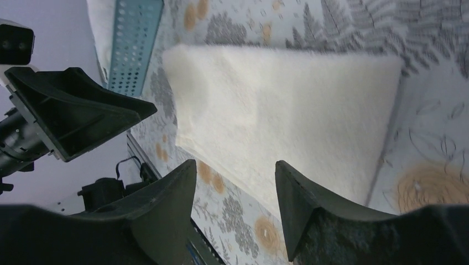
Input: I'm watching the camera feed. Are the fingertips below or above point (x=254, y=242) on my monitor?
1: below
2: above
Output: 2
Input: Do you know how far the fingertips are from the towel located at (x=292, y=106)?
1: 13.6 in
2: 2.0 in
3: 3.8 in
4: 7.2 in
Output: 3
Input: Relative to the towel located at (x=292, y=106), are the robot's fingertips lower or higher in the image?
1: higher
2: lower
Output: 2
